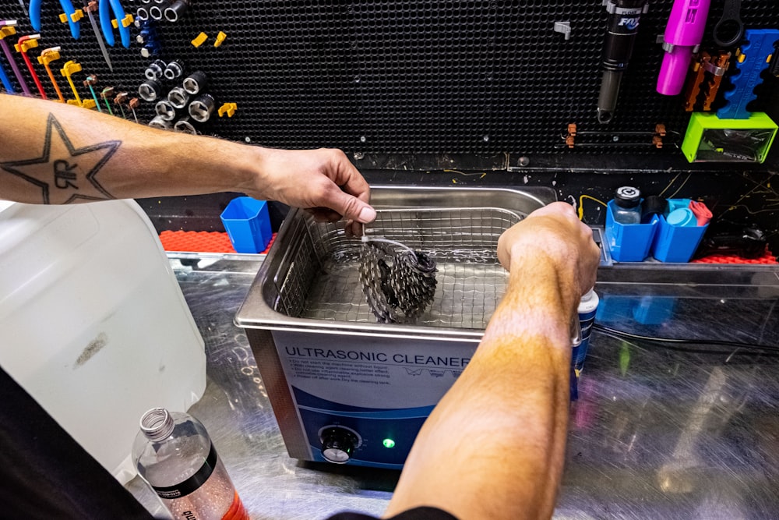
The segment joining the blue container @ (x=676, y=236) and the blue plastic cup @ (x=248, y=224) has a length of 50.5 centimeters.
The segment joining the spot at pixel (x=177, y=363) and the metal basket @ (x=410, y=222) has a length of 27.2 centimeters.
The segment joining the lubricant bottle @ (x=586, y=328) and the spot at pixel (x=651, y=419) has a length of 12.4 centimeters.
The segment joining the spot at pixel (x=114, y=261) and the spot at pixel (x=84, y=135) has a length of 10.9 centimeters.
